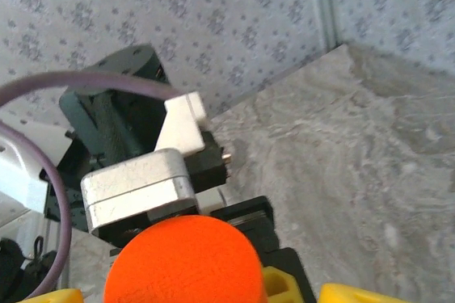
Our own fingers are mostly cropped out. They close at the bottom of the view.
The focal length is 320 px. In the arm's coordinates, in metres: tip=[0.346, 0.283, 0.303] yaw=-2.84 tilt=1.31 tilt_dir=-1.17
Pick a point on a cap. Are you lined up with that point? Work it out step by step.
Cap: at (180, 283)
Going straight down, the gripper lands at: (201, 301)
Offset right in the image ≈ -0.004 m
Offset up in the image ≈ 0.003 m
Image right, in the arm's axes = (cos(yaw), sin(yaw)) = (cos(-2.84), sin(-2.84)) = (-0.955, -0.297)
Image up, in the arm's axes = (-sin(yaw), cos(yaw)) = (0.297, -0.955)
Move = offset right · image right + offset up · image up = -0.004 · (-0.955, -0.297) + 0.003 · (0.297, -0.955) = (0.005, -0.002) m
Goal = tip + move = (0.346, 0.283) + (0.005, -0.002) = (0.351, 0.281) m
Distance to move = √(0.005² + (-0.002)²) = 0.005 m
Lined up (within 0.02 m)? 0.005 < 0.02, so yes
